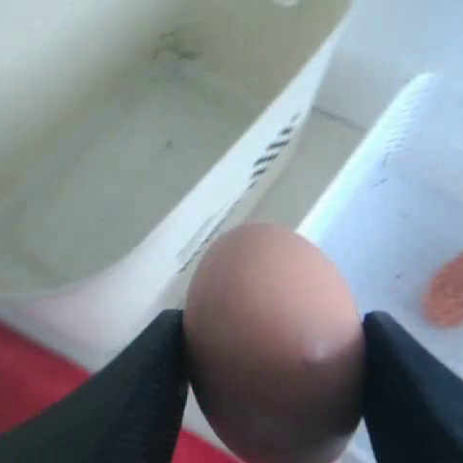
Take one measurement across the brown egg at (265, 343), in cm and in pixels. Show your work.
Real size ~ 3.8 cm
Endpoints: (187, 343), (363, 343)
Size in pixels = 363 - 187 = 176 px
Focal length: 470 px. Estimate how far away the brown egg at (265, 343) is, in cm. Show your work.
Depth = focal length * real size / size in pixels = 470 * 3.8 / 176 = 10.1 cm
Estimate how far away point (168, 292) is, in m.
0.27
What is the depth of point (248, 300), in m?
0.10
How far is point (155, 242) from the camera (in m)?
0.19
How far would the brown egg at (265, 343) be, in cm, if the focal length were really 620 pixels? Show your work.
Depth = focal length * real size / size in pixels = 620 * 3.8 / 176 = 13.4 cm
